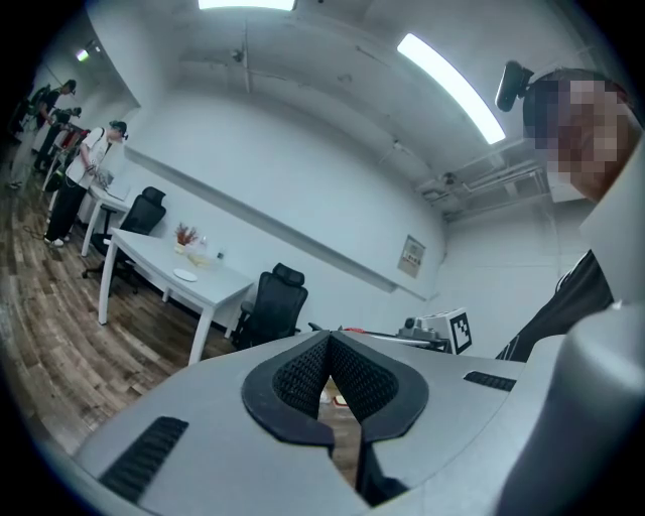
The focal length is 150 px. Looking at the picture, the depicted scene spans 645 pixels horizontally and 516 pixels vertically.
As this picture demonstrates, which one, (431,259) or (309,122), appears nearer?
(309,122)

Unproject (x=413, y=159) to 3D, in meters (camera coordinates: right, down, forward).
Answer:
(1.248, -1.378, 1.756)

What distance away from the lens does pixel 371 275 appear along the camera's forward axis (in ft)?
6.731

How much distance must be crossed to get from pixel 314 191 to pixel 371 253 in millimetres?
1032

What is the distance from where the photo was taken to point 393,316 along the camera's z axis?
207.8 cm

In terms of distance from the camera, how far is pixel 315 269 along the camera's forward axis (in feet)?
6.054

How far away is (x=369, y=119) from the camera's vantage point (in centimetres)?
151.0

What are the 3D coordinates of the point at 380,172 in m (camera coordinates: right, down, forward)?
(0.803, -1.229, 1.979)

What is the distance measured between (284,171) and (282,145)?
0.393m

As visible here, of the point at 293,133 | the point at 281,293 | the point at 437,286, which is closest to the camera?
the point at 281,293

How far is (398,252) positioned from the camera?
79.50 inches

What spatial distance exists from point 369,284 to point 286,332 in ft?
4.075

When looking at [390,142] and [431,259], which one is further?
[431,259]

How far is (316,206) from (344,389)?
177.8 centimetres

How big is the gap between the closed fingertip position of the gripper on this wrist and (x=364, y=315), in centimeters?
212.3

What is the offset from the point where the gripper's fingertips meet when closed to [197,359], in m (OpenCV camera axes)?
(-0.765, 0.551, 0.529)

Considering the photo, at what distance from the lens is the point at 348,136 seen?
1.858 m

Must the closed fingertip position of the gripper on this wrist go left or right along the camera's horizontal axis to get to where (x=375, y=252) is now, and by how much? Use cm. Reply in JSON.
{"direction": "right", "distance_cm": 64.1}

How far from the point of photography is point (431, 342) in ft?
0.538

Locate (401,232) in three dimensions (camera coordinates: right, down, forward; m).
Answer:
(1.099, -0.360, 2.044)

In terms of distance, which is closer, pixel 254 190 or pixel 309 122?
pixel 254 190

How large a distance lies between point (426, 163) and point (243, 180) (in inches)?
91.40

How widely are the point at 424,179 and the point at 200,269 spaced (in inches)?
117.41

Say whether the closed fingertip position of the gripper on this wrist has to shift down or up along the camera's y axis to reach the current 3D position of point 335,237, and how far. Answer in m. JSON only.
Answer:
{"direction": "up", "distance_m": 0.287}

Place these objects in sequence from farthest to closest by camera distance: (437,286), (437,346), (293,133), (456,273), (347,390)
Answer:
(437,286)
(456,273)
(293,133)
(437,346)
(347,390)

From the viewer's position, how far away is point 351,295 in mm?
1965

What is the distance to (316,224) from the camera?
1.716m
